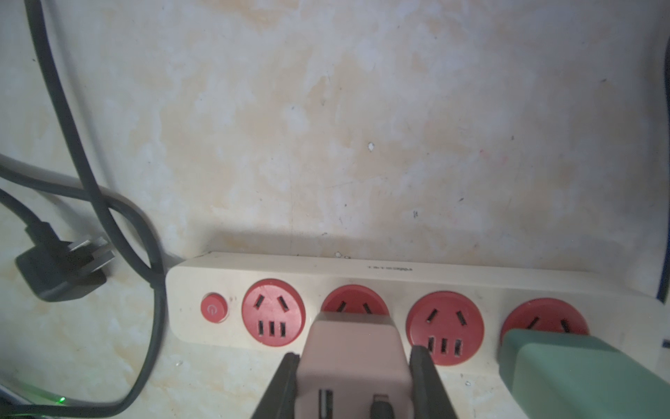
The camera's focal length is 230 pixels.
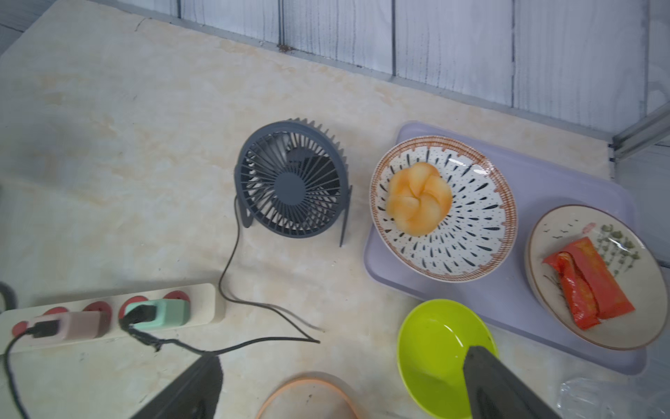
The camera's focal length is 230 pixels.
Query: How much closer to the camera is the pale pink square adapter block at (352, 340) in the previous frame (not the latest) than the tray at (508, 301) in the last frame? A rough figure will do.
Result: 227 mm
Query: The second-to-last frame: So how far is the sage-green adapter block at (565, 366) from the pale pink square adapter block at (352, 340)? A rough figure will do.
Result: About 81 mm
